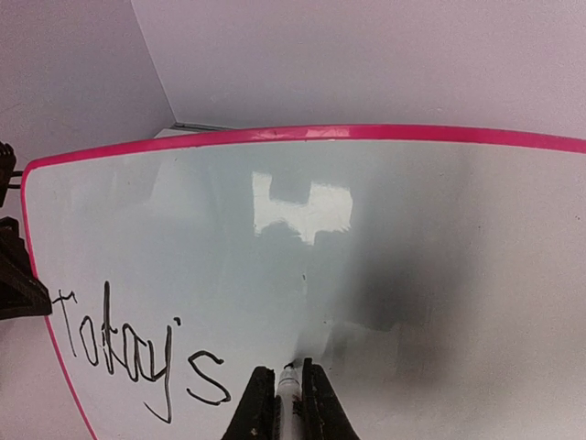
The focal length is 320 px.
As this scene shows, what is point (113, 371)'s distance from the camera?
0.17 meters

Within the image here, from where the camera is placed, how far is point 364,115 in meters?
0.50

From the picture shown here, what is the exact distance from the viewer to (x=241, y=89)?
0.59 meters

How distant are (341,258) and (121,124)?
2.220ft

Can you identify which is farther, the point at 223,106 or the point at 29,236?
the point at 223,106

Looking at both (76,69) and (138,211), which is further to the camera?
(76,69)

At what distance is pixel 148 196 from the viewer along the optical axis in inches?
5.43

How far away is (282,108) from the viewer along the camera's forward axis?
0.58 meters

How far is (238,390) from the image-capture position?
145mm

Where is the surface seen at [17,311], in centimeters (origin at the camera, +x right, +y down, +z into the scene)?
(-20.9, 7.0, 17.6)

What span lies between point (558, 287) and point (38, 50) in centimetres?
72.9

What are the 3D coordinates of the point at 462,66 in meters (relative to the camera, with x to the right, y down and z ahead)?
(0.243, -0.213, 0.353)

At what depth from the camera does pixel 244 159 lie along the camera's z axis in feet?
0.40

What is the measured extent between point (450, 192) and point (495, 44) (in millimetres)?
366

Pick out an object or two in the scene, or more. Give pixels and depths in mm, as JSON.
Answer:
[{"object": "marker", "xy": [290, 383], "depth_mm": 81}]

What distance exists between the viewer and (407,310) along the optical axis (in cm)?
11.5

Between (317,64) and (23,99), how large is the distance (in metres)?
0.53

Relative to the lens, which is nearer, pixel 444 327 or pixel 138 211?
pixel 444 327
